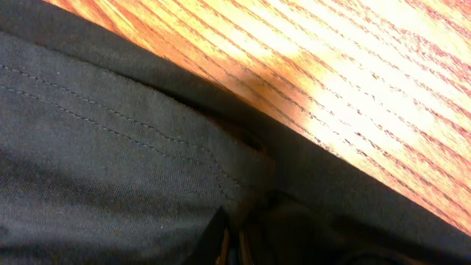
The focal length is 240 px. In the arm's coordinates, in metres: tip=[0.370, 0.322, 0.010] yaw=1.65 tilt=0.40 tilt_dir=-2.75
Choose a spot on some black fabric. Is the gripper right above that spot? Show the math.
Black fabric: pixel (327, 184)
Spot straight below the gripper: (236, 207)
Offset right in the picture ~ 0.039 m
Offset up in the picture ~ 0.011 m
Picture right, in the arm's axes = (cos(yaw), sin(yaw)) = (cos(1.65), sin(1.65)) = (-0.079, 0.997)
Picture up, in the arm's axes = (-sin(yaw), cos(yaw)) = (-0.997, -0.079)
Move = offset right * picture right + offset up * picture up = 0.039 * (-0.079, 0.997) + 0.011 * (-0.997, -0.079) = (-0.014, 0.038) m
Goal = tip + move = (0.370, 0.322) + (-0.014, 0.038) = (0.356, 0.360) m
Length of the move = sqrt((-0.014)**2 + 0.038**2) = 0.040 m
Lined up (within 0.02 m)? 0.040 >= 0.02, so no
